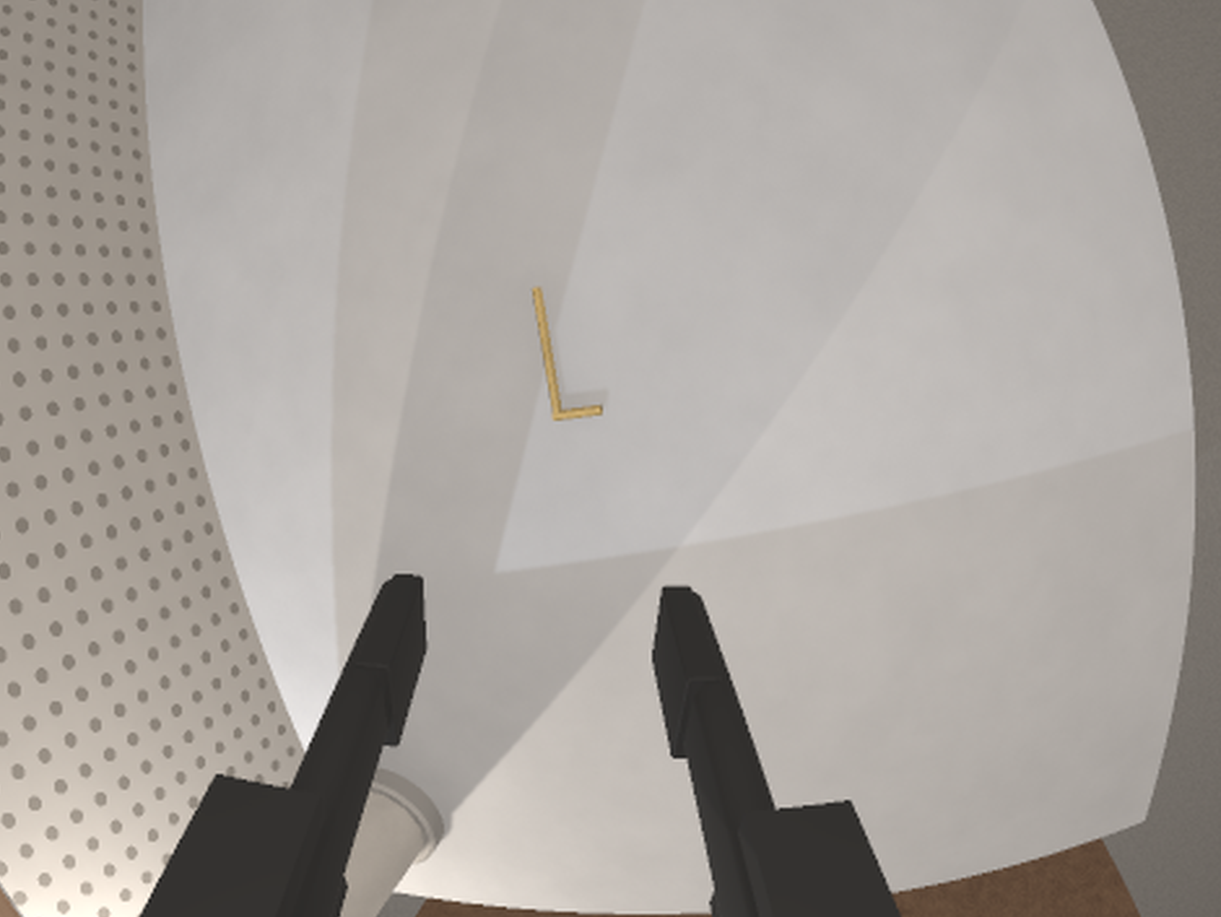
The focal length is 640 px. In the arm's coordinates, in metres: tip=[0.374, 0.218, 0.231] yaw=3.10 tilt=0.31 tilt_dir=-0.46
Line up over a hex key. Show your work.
Hex key: at (552, 370)
Spot straight below the gripper: (638, 478)
Offset right in the picture ~ -0.048 m
Offset up in the picture ~ 0.054 m
Picture right, in the arm's axes = (cos(yaw), sin(yaw)) = (cos(3.10), sin(3.10)) = (-0.999, 0.042)
Picture up, in the arm's axes = (-sin(yaw), cos(yaw)) = (-0.042, -0.999)
Move = offset right * picture right + offset up * picture up = -0.048 * (-0.999, 0.042) + 0.054 * (-0.042, -0.999) = (0.046, -0.056) m
Target = tip + move = (0.374, 0.218) + (0.046, -0.056) = (0.420, 0.162) m
Length of the move = sqrt(0.046**2 + (-0.056)**2) = 0.072 m
Already lined up (within 0.02 m)? 0.072 >= 0.02, so no
